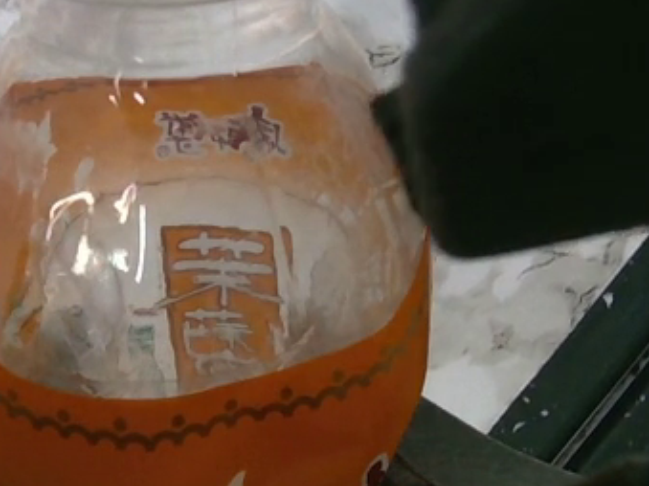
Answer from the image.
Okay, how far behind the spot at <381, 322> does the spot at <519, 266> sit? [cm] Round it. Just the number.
23
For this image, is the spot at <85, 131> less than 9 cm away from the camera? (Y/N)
Y.
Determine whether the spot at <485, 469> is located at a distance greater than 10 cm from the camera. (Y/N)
N.
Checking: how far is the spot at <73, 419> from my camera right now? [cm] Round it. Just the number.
6
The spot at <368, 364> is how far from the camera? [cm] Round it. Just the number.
7
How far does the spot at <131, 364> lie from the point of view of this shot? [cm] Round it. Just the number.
6
